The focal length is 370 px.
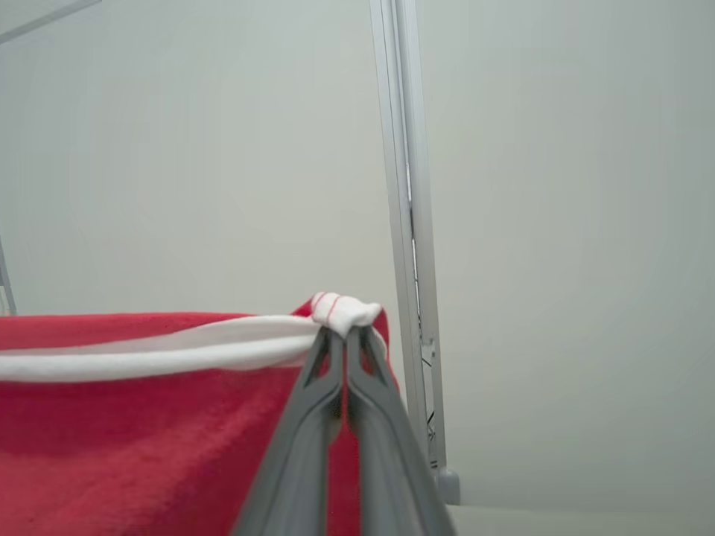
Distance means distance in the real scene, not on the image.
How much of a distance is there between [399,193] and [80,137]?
71.9cm

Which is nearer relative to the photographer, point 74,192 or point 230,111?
point 230,111

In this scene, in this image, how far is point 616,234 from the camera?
595 mm

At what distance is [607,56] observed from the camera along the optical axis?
582mm

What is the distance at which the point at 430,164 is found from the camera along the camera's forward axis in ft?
2.157

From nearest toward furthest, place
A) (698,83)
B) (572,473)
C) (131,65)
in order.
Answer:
(698,83)
(572,473)
(131,65)

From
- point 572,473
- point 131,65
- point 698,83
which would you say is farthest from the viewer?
point 131,65

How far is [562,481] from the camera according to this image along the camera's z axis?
2.086 ft

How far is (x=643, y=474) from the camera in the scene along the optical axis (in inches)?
23.72

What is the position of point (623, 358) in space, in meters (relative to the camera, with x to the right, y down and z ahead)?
(0.436, 0.149, 0.604)

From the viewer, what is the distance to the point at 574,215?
1.999ft

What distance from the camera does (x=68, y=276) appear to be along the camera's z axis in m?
0.828

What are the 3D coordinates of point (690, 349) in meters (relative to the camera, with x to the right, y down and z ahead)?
(0.528, 0.129, 0.579)

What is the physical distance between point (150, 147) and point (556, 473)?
1.014m

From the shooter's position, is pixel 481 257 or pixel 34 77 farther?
pixel 34 77

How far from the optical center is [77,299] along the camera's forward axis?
2.707 feet

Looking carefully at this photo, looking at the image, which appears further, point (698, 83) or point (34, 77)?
point (34, 77)

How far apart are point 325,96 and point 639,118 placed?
501 millimetres

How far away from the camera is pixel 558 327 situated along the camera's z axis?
626 millimetres

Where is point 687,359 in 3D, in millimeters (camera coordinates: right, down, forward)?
(526, 145, 581)

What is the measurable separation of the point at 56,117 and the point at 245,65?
48.1 centimetres

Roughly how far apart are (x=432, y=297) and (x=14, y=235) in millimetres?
1014

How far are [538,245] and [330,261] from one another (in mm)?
361
